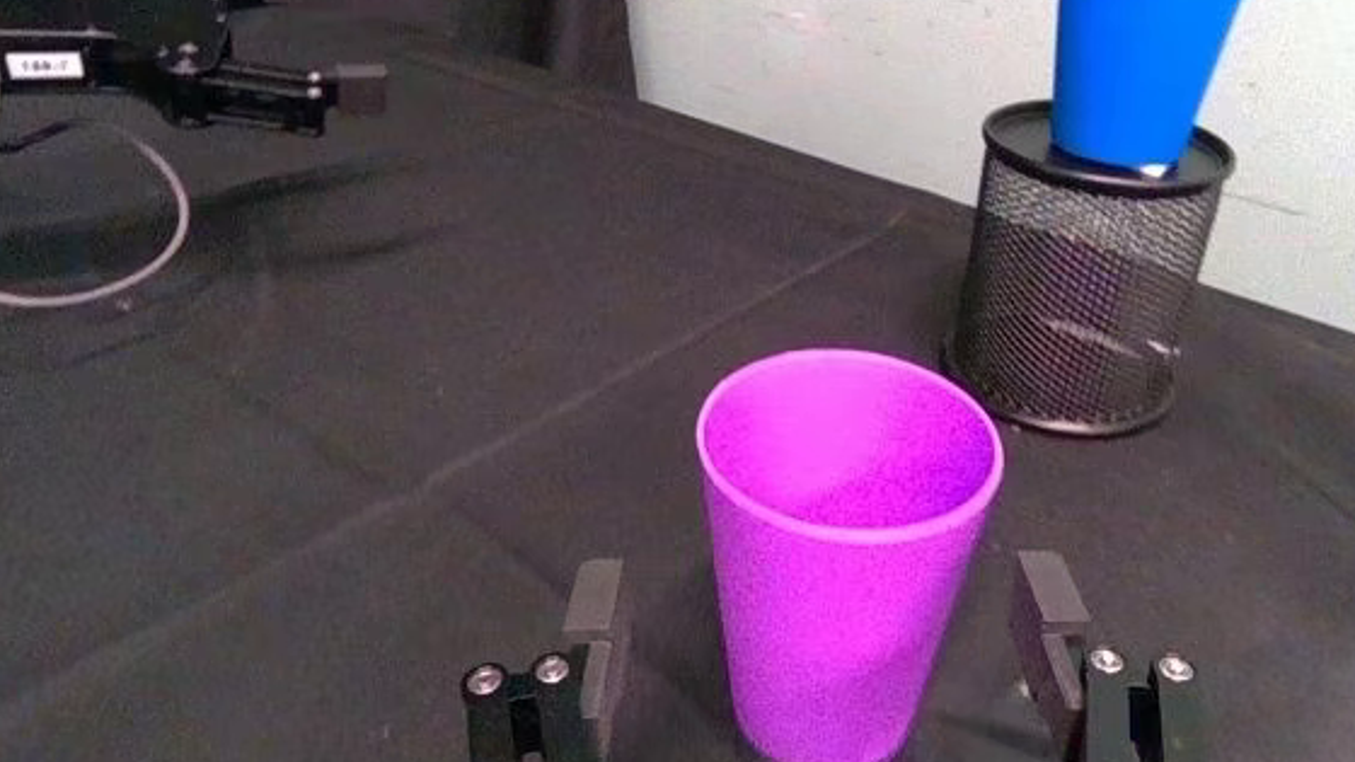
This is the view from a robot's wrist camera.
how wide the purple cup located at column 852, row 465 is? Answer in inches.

about 2.0 inches

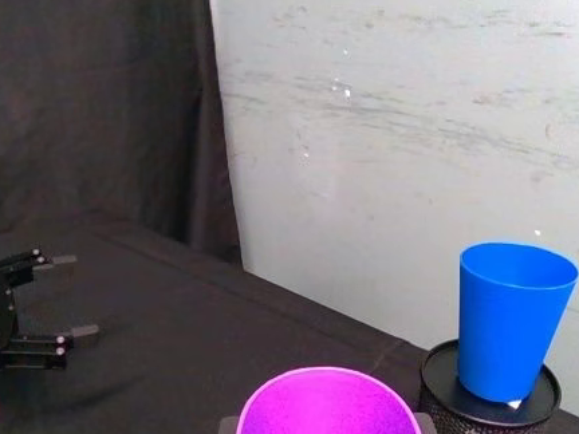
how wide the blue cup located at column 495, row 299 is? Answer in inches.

about 2.1 inches

